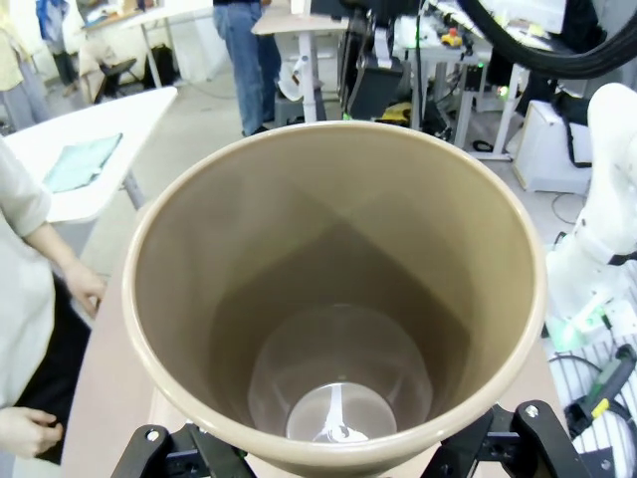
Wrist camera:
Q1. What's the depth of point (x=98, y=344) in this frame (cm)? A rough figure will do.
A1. 41 cm

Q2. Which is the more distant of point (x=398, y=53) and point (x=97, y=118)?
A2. point (x=398, y=53)

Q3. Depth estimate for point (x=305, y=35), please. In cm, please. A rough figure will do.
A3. 153 cm

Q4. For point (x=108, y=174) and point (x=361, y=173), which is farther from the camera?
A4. point (x=108, y=174)

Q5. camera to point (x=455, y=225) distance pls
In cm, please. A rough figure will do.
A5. 11 cm

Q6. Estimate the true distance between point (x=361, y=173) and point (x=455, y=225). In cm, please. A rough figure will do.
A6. 3 cm

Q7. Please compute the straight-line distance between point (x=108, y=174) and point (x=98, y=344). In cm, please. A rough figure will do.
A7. 45 cm

